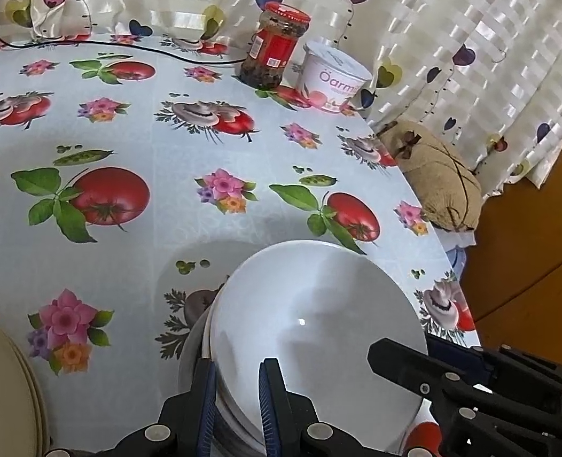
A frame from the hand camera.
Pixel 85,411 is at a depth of 14.3 cm.
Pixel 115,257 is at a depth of 21.3 cm.
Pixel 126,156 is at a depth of 27.9 cm.
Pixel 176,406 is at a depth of 8.1 cm.
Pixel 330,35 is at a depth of 56.1 cm.
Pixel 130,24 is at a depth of 44.3 cm.
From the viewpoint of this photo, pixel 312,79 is 47.3 cm away.
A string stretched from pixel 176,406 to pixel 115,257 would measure 16.2 cm.
